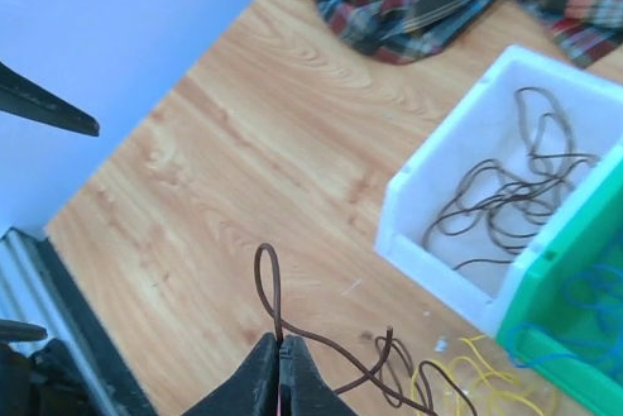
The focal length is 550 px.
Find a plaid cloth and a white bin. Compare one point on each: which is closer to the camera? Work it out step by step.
Plaid cloth: pixel (398, 17), depth ≈ 52.8 cm
White bin: pixel (613, 114), depth ≈ 36.2 cm
Comparison: 36.2 < 52.8
Closer to the camera: white bin
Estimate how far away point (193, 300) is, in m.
0.544
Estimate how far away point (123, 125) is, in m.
0.727
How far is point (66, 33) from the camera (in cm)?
61.5
